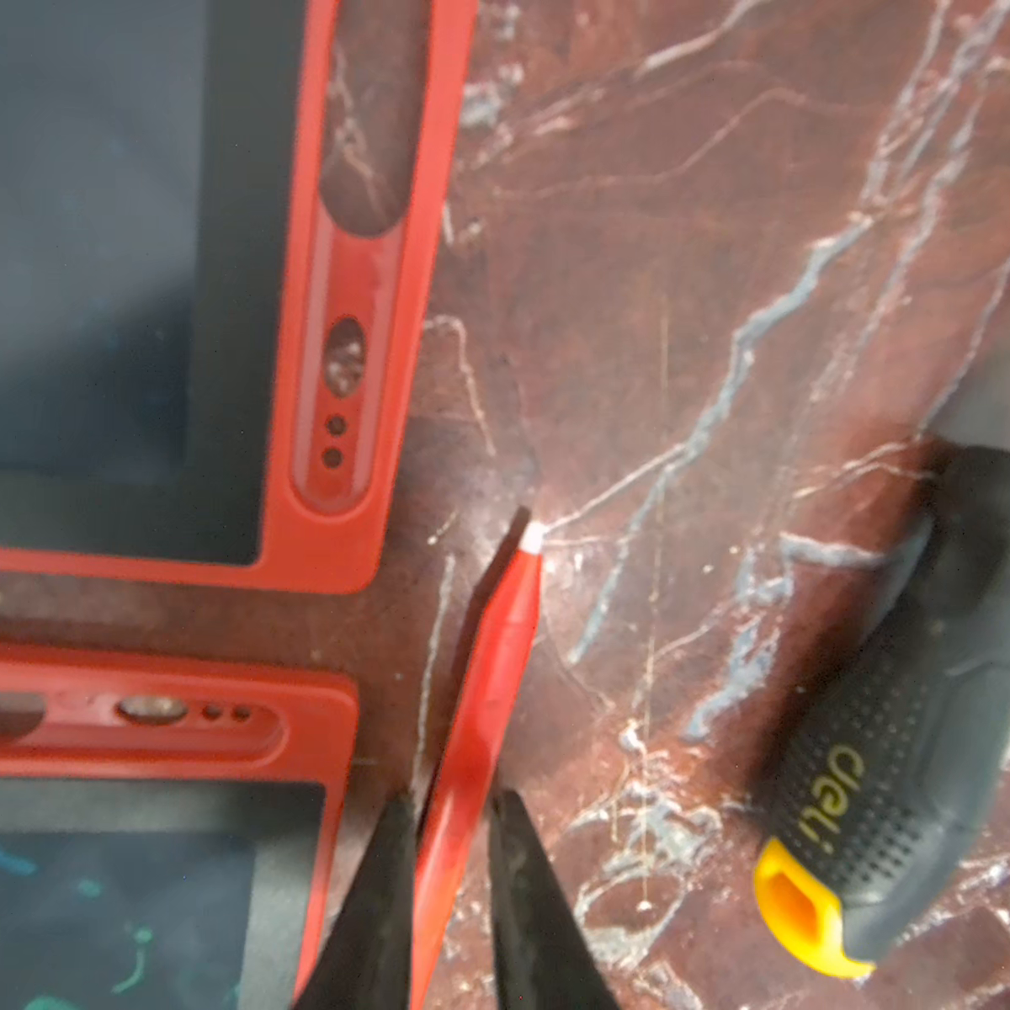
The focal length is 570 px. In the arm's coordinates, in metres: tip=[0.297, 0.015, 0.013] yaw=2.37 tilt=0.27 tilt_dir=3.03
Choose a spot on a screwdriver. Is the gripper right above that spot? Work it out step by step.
Screwdriver: at (883, 784)
Where the gripper would land: (455, 820)
Offset right in the image ≈ 0.065 m
Offset up in the image ≈ 0.011 m
Image right, in the arm's axes = (cos(yaw), sin(yaw)) = (cos(2.37), sin(2.37)) = (-0.717, 0.697)
Image up, in the arm's axes = (-sin(yaw), cos(yaw)) = (-0.697, -0.717)
Move = offset right × image right + offset up × image up = 0.065 × (-0.717, 0.697) + 0.011 × (-0.697, -0.717) = (-0.054, 0.037) m
New position = tip + move = (0.297, 0.015) + (-0.054, 0.037) = (0.243, 0.052) m
Length of the move = √((-0.054)² + 0.037²) = 0.065 m
Lined up (within 0.02 m)? 0.065 ≥ 0.02, so no
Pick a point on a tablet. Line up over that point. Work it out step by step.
Tablet: at (36, 334)
Where the gripper would land: (455, 820)
Offset right in the image ≈ -0.046 m
Offset up in the image ≈ 0.073 m
Image right, in the arm's axes = (cos(yaw), sin(yaw)) = (cos(2.37), sin(2.37)) = (-0.717, 0.697)
Image up, in the arm's axes = (-sin(yaw), cos(yaw)) = (-0.697, -0.717)
Move = offset right × image right + offset up × image up = -0.046 × (-0.717, 0.697) + 0.073 × (-0.697, -0.717) = (-0.018, -0.084) m
New position = tip + move = (0.297, 0.015) + (-0.018, -0.084) = (0.279, -0.069) m
Length of the move = √((-0.018)² + (-0.084)²) = 0.086 m
Lined up before moving (within 0.02 m)? 0.086 ≥ 0.02, so no
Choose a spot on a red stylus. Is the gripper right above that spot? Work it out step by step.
Red stylus: at (507, 625)
Where the gripper would land: (455, 820)
Offset right in the image ≈ 0.008 m
Offset up in the image ≈ 0.035 m
Image right, in the arm's axes = (cos(yaw), sin(yaw)) = (cos(2.37), sin(2.37)) = (-0.717, 0.697)
Image up, in the arm's axes = (-sin(yaw), cos(yaw)) = (-0.697, -0.717)
Move = offset right × image right + offset up × image up = 0.008 × (-0.717, 0.697) + 0.035 × (-0.697, -0.717) = (-0.030, -0.020) m
New position = tip + move = (0.297, 0.015) + (-0.030, -0.020) = (0.267, -0.005) m
Length of the move = √((-0.030)² + (-0.020)²) = 0.036 m
Lined up (within 0.02 m)? 0.036 ≥ 0.02, so no
